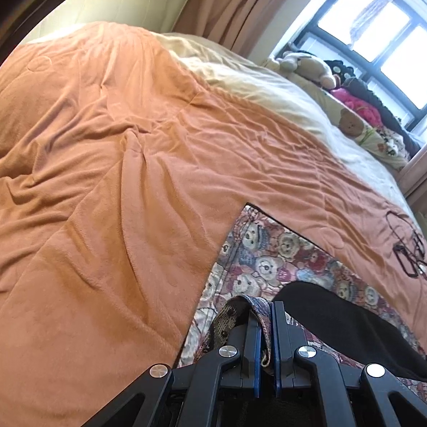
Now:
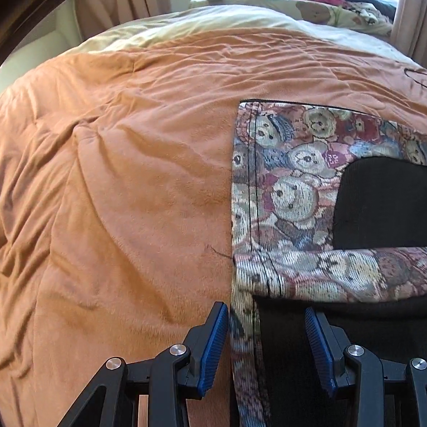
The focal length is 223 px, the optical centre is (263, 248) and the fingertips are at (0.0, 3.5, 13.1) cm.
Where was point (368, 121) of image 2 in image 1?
[321, 257]
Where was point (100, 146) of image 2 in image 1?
[142, 168]
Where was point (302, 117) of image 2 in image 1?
[279, 237]
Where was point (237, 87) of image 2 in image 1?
[250, 185]
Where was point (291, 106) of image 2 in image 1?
[276, 225]
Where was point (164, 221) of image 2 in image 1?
[164, 261]
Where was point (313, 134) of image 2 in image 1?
[279, 252]
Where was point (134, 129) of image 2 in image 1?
[170, 175]
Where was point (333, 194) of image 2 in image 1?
[270, 297]
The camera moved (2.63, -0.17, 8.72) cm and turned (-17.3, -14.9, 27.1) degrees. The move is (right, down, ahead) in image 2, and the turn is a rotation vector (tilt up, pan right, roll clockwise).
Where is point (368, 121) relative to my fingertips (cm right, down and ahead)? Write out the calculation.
Same point in image 1: (321, 257)
Lens distortion: too large to triangulate
Estimated depth ≈ 19.3 cm
Right of the camera ≈ 11.5 cm
Down from the camera ≈ -13.8 cm
From the fingertips = (right, down, depth) − fingertips = (11.5, -13.8, 19.3) − (0.0, 3.5, 13.1) = (11.5, -17.3, 6.2) cm
Between the fingers? no
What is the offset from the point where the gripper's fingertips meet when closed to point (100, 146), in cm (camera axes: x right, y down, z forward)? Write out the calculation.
Same point in image 1: (142, 168)
Lens distortion: too large to triangulate
Estimated depth ≈ 17.1 cm
Right of the camera ≈ -17.3 cm
Down from the camera ≈ -10.9 cm
From the fingertips = (right, down, depth) − fingertips = (-17.3, -10.9, 17.1) − (0.0, 3.5, 13.1) = (-17.3, -14.4, 4.0) cm
Between the fingers? no
